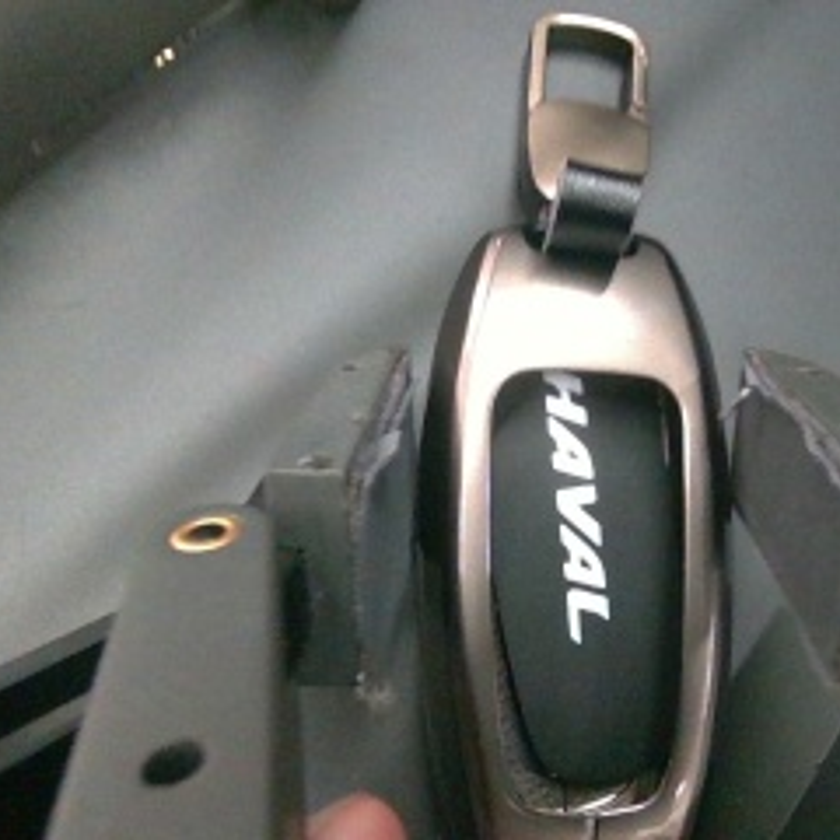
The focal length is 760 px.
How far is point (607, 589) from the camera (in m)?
0.092
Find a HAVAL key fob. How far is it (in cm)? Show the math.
Pixel: (572, 449)
Endpoints: (421, 493), (719, 493)
Span in pixels = 719 - 421 = 298 px
Real span ≈ 3.6 cm
Depth = focal length × real span / span in pixels = 760 × 3.6 / 298 = 9.2 cm
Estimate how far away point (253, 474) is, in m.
0.110
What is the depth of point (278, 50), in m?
0.130
